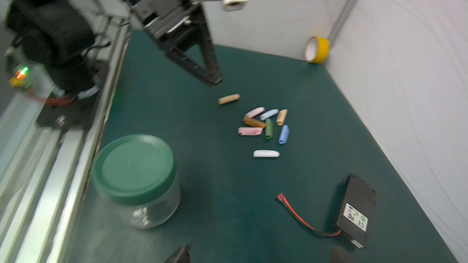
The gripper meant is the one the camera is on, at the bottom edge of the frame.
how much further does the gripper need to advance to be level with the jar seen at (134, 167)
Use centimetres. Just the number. 11.8
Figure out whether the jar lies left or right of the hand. left
